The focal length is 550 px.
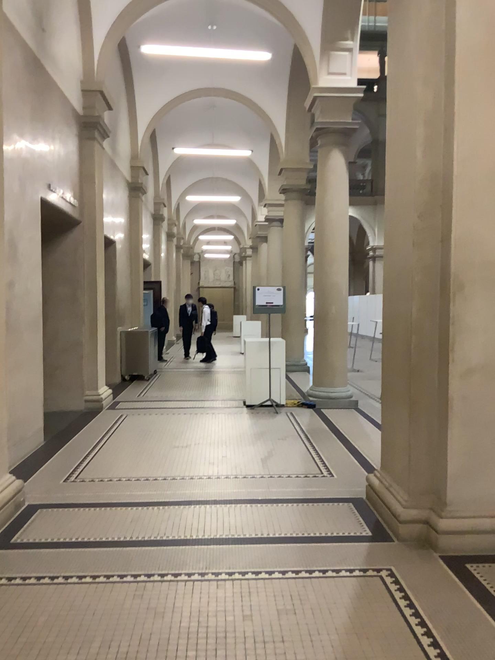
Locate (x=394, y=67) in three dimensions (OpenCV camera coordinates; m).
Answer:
(1.00, -1.73, 3.71)

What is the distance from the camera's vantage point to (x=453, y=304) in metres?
3.49

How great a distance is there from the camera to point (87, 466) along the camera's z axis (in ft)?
16.3

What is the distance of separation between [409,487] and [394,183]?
2055 millimetres

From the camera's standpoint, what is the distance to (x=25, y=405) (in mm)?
4500

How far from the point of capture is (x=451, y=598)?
2.90 meters

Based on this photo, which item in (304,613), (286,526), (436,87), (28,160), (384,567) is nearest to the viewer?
(304,613)

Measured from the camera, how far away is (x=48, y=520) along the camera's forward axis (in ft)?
12.7

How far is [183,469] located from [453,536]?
2399mm

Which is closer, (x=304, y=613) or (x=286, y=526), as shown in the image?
(x=304, y=613)

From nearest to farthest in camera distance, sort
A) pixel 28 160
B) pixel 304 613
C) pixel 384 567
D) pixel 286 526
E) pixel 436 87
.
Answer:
1. pixel 304 613
2. pixel 384 567
3. pixel 436 87
4. pixel 286 526
5. pixel 28 160

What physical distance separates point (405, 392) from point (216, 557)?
64.2 inches

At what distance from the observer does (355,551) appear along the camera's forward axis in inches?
135

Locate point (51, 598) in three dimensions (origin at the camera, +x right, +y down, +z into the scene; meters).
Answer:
(-1.02, 1.45, 2.88)

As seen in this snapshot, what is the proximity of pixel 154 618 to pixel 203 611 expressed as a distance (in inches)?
9.7

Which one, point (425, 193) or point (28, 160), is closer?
point (425, 193)

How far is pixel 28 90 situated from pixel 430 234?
3318mm

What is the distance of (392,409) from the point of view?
12.3ft

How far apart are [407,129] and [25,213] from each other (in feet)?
9.57

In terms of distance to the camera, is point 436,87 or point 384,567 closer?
point 384,567

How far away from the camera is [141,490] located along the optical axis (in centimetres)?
447

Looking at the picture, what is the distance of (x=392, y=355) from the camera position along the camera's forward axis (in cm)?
375

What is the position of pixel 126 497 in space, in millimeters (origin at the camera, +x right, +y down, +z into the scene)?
(-945, 1375, 4309)
